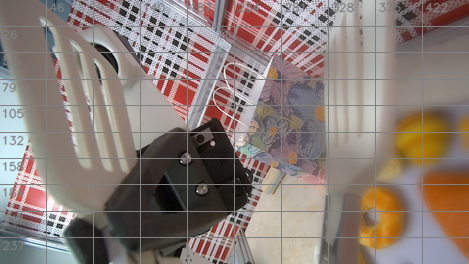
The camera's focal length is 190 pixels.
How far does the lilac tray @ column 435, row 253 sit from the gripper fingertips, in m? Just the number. 0.322
